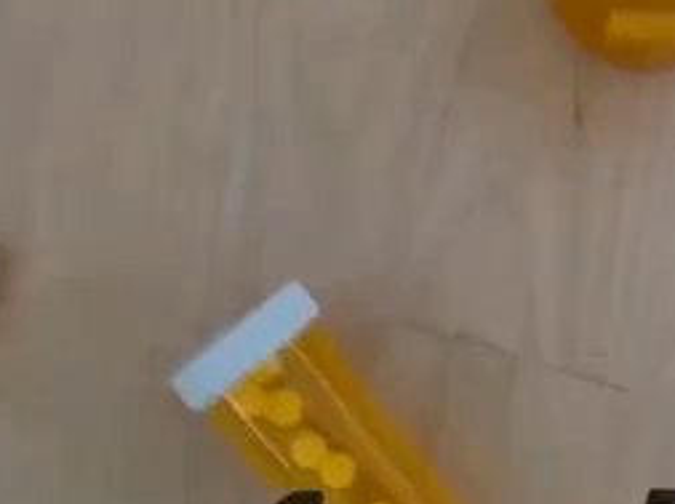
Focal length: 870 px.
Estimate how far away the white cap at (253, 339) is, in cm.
14.2
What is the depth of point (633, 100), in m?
0.158
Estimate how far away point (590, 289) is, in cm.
16.0
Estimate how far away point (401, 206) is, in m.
0.156
